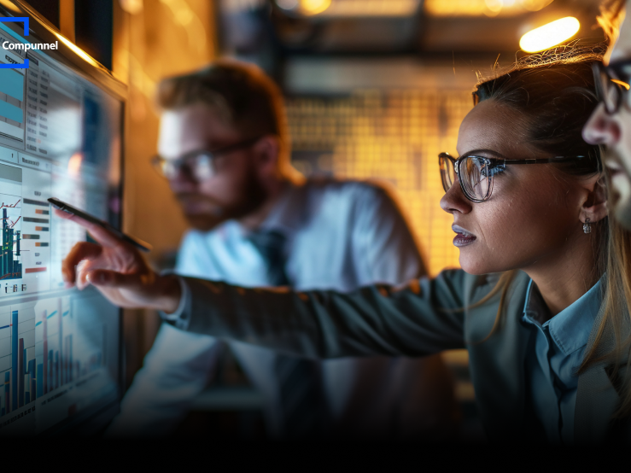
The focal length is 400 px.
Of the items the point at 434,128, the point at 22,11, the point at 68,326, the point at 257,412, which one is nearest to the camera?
the point at 22,11

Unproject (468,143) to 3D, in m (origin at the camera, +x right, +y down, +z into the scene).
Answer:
(0.18, -0.11, 0.48)

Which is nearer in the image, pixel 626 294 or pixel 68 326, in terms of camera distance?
pixel 626 294

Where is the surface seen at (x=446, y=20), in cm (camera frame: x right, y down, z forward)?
(55, -92, 171)

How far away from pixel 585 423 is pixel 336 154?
1.68 meters

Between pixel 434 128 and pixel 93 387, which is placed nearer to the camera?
pixel 93 387

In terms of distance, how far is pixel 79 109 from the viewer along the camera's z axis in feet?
1.80

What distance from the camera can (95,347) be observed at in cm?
60

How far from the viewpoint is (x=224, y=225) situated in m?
1.15

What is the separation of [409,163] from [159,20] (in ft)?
4.04

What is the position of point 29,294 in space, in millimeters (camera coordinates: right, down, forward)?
(-336, 68, 475)

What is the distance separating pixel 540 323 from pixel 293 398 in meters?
0.75

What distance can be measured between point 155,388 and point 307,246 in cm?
50

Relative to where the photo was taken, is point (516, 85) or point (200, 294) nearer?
point (516, 85)

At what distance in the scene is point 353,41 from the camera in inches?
76.7

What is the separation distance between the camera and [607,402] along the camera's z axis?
443mm

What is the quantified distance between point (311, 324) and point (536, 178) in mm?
401

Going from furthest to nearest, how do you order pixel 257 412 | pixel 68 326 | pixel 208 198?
pixel 257 412 > pixel 208 198 > pixel 68 326

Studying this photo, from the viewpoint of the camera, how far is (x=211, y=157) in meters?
1.01

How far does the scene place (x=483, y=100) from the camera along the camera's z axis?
49cm

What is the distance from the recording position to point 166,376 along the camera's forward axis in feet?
3.11

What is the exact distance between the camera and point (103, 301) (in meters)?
0.61

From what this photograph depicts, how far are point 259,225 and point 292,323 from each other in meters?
0.51
